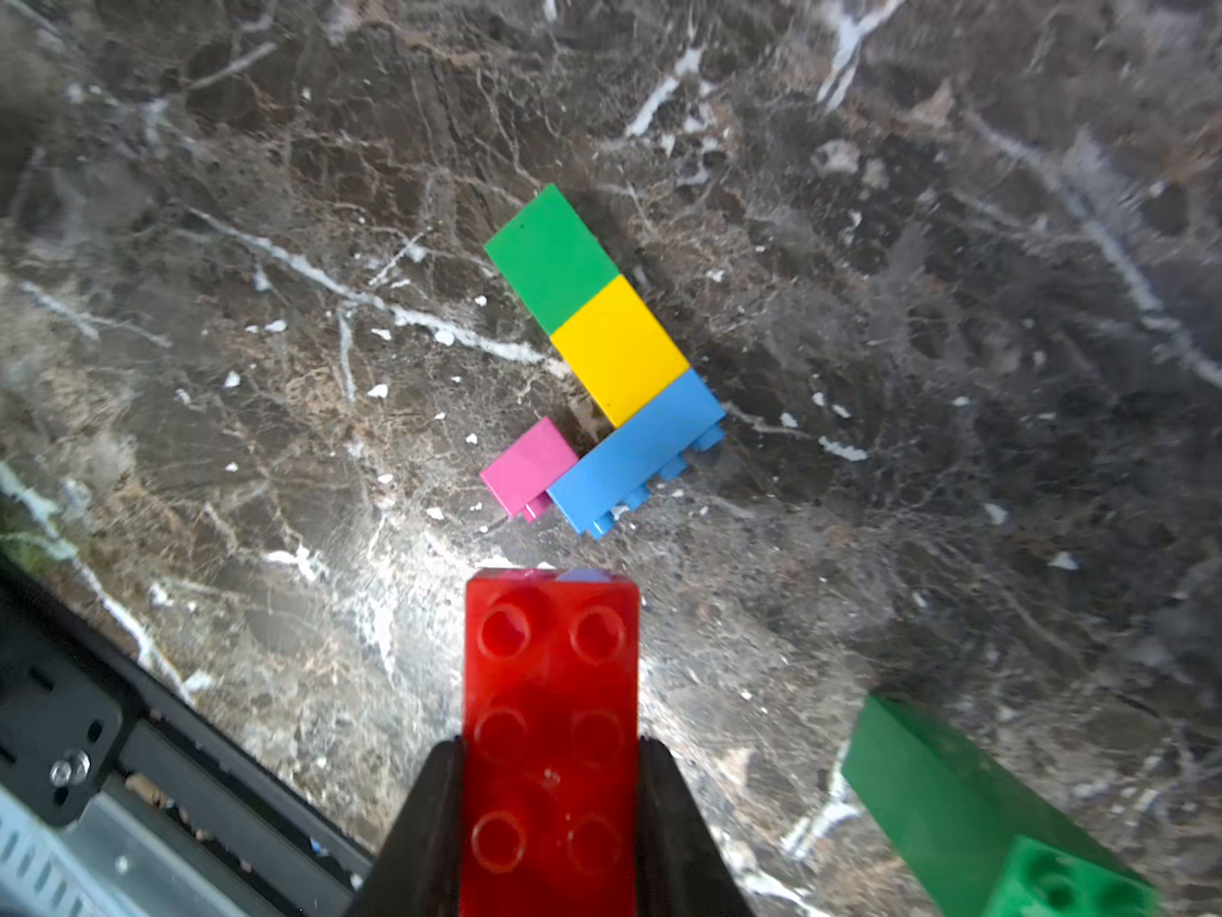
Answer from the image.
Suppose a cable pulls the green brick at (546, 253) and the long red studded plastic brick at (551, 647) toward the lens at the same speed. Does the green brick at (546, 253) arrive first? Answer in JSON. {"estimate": "no"}
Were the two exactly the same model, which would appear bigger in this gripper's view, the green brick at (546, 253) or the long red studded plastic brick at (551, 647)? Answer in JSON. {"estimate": "the long red studded plastic brick"}
